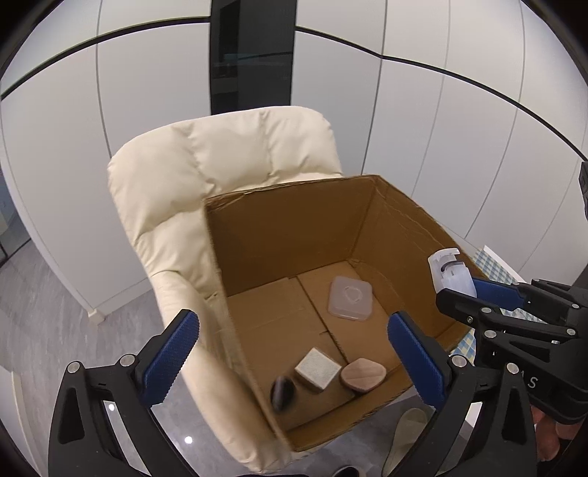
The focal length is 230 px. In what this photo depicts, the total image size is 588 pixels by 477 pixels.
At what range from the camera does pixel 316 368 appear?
283mm

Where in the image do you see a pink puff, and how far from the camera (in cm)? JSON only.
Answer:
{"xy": [363, 374], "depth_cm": 30.2}

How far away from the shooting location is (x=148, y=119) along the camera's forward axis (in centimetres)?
52.1

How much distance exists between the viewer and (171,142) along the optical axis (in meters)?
0.337

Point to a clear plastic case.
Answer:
(351, 299)

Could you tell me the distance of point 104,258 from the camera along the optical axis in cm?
65.1

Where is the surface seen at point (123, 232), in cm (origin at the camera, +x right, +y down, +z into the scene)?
(-63.1, -6.0, 67.0)

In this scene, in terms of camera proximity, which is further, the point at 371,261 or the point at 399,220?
the point at 371,261

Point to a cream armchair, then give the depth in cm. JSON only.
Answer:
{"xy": [221, 165], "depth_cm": 41.3}

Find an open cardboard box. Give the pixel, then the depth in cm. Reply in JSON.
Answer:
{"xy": [294, 235], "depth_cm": 37.7}

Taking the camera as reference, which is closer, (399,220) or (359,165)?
(399,220)

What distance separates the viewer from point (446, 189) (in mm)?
1143

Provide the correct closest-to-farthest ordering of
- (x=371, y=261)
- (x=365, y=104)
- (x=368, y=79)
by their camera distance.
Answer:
(x=371, y=261)
(x=368, y=79)
(x=365, y=104)

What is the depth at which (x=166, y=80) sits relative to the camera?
47.7 cm

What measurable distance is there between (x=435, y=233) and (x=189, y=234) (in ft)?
1.334

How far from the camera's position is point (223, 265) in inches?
13.80

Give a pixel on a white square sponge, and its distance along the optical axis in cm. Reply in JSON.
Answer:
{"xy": [317, 372], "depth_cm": 27.9}

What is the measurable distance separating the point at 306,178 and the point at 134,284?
85.7 centimetres

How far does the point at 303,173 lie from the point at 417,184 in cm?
115.4

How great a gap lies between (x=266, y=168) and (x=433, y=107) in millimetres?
1200

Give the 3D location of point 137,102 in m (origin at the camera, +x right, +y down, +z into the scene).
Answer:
(-0.476, -0.446, 0.459)

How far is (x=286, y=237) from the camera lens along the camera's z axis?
371 mm

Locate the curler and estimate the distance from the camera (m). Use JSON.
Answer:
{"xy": [450, 268], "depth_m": 0.144}
